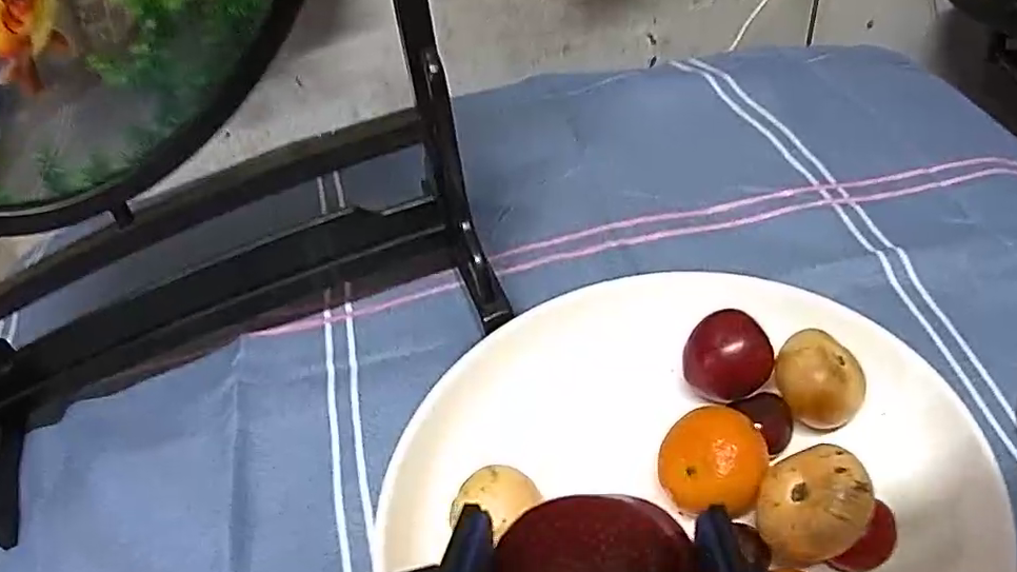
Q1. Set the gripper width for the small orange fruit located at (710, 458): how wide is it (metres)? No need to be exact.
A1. Close to 0.04 metres.

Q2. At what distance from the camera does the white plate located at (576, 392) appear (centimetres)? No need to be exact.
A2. Maybe 30 centimetres.

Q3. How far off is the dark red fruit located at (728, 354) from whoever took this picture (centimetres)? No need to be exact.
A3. The camera is 28 centimetres from the dark red fruit located at (728, 354).

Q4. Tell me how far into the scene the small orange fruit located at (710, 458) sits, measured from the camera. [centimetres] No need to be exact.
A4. I'd say 24 centimetres.

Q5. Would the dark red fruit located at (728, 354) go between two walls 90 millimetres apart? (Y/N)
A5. Y

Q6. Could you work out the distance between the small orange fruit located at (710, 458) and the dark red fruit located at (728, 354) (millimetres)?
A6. I get 55 millimetres.

